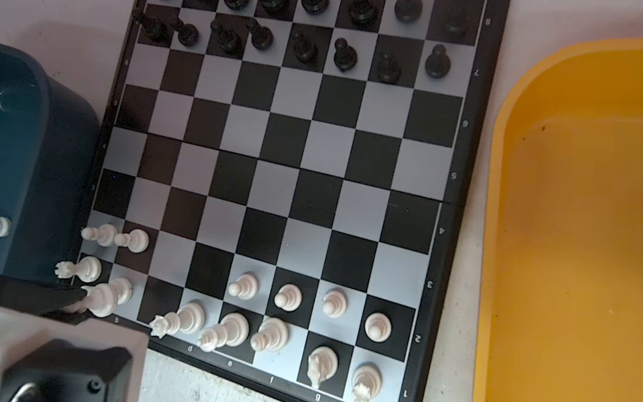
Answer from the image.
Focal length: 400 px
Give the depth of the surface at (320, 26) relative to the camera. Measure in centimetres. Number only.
28.8
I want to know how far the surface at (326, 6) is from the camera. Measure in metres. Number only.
0.286
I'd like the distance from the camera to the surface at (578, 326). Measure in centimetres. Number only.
23.9
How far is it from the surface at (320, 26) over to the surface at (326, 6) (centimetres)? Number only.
1.3
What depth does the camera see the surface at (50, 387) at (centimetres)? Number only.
12.3
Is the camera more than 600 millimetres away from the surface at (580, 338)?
no
